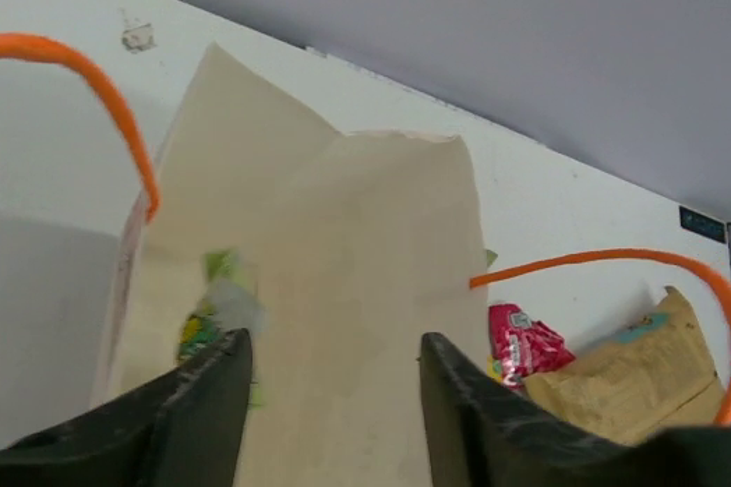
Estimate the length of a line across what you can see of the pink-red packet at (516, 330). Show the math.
Actual span ≈ 7.8 cm
Edge pixels: (503, 304), (539, 372)
Apparent span = sqrt((539 - 503)^2 + (372 - 304)^2) = 77 px
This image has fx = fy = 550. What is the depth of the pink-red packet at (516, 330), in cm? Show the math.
Depth = focal length * actual span / apparent span = 550 * 7.8 / 77 = 55.7 cm
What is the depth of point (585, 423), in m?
0.539
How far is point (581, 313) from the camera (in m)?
0.631
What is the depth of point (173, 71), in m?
0.460
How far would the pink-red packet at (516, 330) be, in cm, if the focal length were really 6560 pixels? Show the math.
Depth = focal length * actual span / apparent span = 6560 * 7.8 / 77 = 664.5 cm
